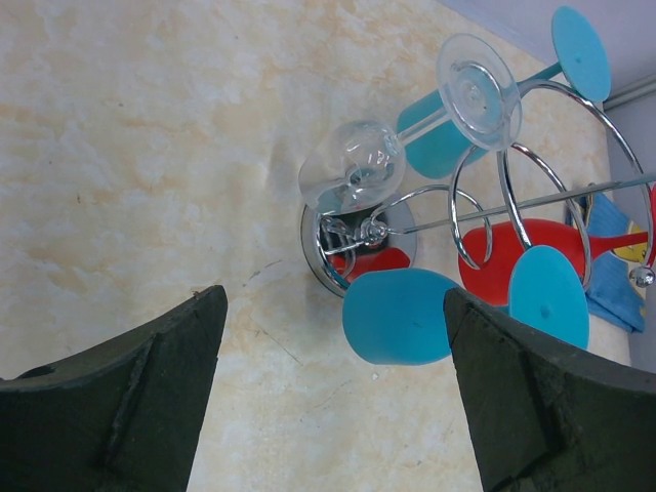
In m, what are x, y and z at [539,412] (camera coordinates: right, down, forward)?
(0.042, 0.033, 0.080)

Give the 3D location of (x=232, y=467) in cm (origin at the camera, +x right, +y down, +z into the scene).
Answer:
(-9.0, 19.6, 35.2)

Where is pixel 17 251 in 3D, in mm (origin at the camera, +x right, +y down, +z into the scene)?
(-235, 4, 295)

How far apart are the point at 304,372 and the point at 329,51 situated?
36.7cm

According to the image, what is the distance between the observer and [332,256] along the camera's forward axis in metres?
0.420

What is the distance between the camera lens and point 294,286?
40.8 cm

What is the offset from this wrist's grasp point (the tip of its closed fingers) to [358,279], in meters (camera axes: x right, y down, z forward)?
(0.021, 0.009, 0.201)

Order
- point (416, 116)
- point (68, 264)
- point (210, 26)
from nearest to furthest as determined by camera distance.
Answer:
point (68, 264), point (416, 116), point (210, 26)

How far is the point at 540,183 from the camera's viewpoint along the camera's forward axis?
26.24 inches

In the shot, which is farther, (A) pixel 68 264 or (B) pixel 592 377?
(A) pixel 68 264

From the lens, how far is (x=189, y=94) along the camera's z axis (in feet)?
1.246

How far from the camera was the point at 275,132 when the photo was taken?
422 mm

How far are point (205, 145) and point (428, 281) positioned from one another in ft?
0.798

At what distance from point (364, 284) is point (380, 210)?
0.123m

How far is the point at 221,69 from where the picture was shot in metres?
0.401

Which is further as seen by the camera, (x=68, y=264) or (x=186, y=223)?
(x=186, y=223)

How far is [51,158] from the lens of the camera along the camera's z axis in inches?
12.39

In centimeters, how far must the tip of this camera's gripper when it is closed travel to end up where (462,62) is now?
16.0

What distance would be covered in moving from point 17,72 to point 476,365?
389 millimetres

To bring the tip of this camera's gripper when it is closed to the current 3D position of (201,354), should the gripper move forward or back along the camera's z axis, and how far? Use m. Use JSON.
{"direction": "back", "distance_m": 0.026}

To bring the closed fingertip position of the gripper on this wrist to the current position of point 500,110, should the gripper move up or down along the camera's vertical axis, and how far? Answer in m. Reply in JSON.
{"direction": "up", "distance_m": 0.099}

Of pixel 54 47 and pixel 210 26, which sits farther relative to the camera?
pixel 210 26

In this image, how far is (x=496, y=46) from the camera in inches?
26.02

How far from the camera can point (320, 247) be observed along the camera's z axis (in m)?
0.412

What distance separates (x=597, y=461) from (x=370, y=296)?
25.5cm

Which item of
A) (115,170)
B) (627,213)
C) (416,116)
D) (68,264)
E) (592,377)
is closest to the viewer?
(592,377)
